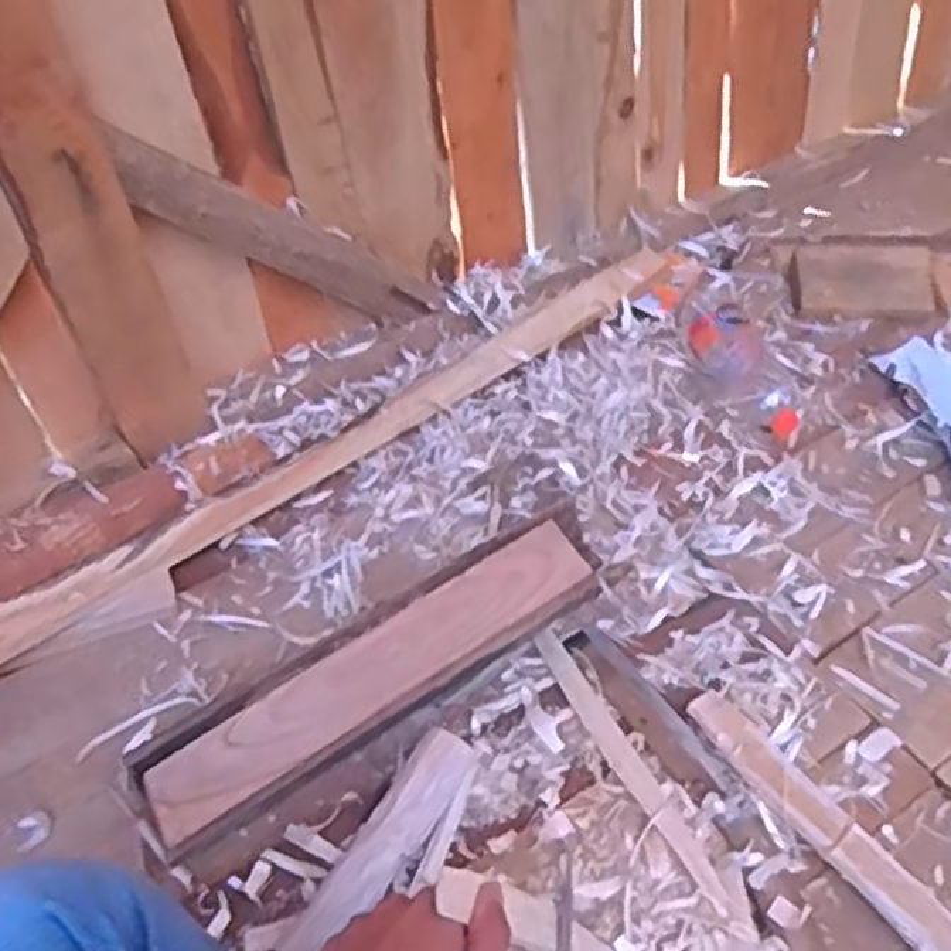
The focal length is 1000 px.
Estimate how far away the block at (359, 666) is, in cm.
79.0
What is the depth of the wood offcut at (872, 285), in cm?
116.6
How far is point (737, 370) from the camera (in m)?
1.015
